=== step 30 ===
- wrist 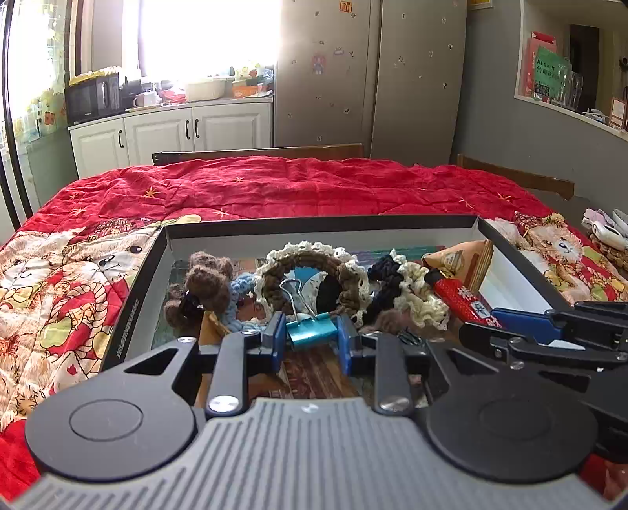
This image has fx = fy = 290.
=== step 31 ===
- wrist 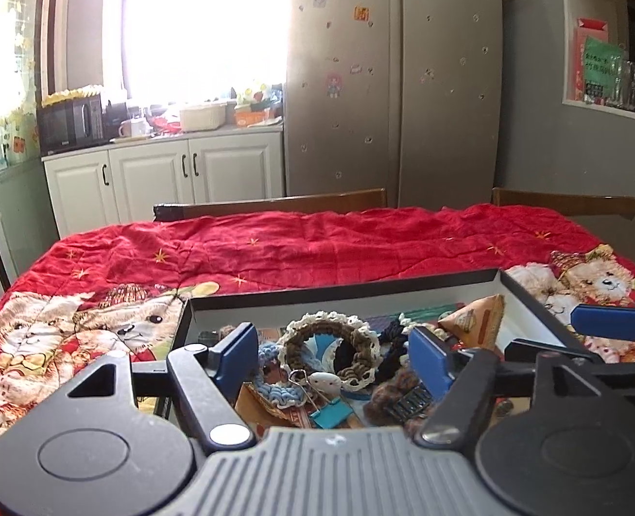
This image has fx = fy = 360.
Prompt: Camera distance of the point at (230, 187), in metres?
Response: 1.731m

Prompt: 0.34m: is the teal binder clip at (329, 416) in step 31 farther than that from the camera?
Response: no

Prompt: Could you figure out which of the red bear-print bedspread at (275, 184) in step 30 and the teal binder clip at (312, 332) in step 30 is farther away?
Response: the red bear-print bedspread

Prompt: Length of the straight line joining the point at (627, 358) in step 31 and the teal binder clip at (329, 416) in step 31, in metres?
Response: 0.297m

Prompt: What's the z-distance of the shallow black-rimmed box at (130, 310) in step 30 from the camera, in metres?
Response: 0.158m

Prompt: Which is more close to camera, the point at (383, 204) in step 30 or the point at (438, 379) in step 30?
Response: the point at (438, 379) in step 30

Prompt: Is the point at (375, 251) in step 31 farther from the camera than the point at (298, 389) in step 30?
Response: yes

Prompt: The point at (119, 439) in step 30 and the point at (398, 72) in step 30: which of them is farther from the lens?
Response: the point at (398, 72) in step 30

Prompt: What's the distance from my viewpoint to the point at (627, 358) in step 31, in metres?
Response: 0.249m

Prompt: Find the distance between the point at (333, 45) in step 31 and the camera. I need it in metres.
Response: 1.169m

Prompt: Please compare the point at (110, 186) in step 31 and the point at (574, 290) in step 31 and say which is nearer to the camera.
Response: the point at (574, 290) in step 31

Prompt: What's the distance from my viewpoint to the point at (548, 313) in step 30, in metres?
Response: 0.139m

